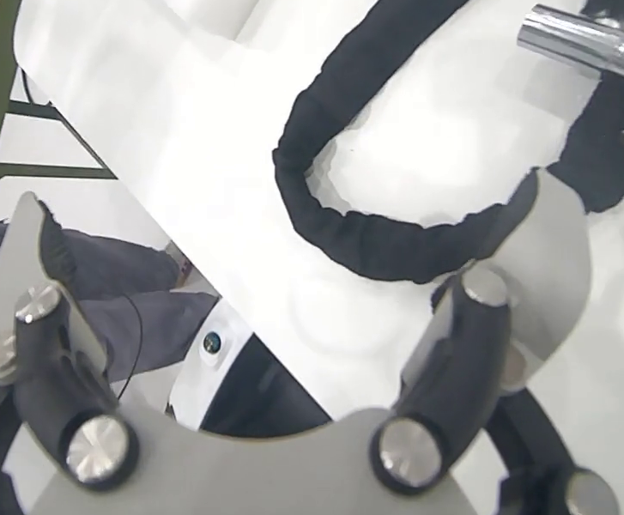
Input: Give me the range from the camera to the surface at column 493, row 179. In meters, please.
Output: The camera is 0.213 m from the surface at column 493, row 179.
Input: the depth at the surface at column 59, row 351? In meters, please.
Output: The depth is 0.075 m.
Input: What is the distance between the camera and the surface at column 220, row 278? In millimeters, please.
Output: It's roughly 322 mm from the lens.
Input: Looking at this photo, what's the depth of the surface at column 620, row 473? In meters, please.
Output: About 0.203 m.
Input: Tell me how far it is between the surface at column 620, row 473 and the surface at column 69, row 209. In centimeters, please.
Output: I'd say 225.0 cm.
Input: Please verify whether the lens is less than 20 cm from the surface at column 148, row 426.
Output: Yes.
